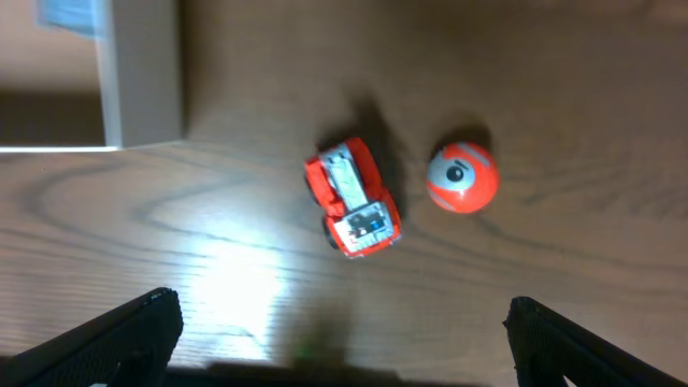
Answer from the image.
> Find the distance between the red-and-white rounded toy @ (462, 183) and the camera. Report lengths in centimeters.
Roughly 26.8 cm
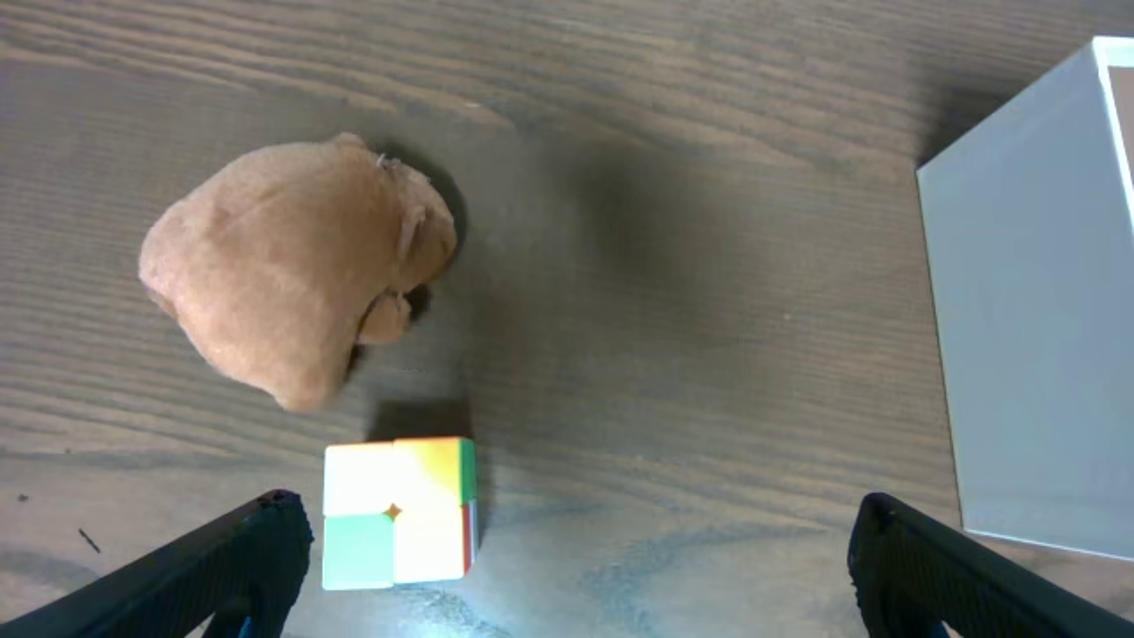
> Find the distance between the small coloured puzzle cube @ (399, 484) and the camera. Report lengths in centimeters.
Roughly 20.6 cm
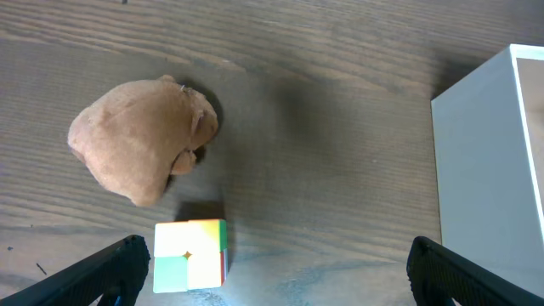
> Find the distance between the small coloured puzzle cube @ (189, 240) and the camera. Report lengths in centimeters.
Roughly 20.8 cm
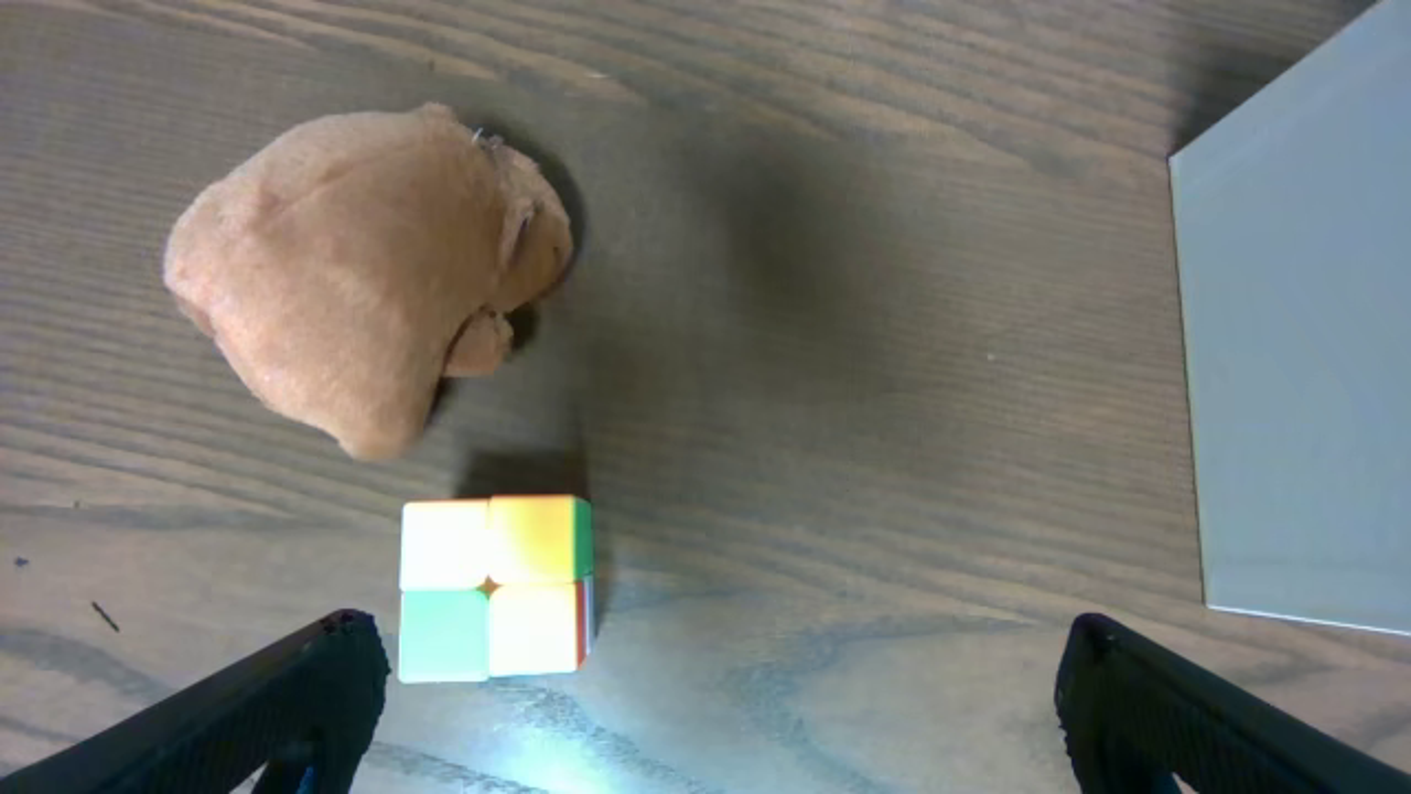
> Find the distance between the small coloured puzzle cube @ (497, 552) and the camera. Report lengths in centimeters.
Roughly 20.2 cm
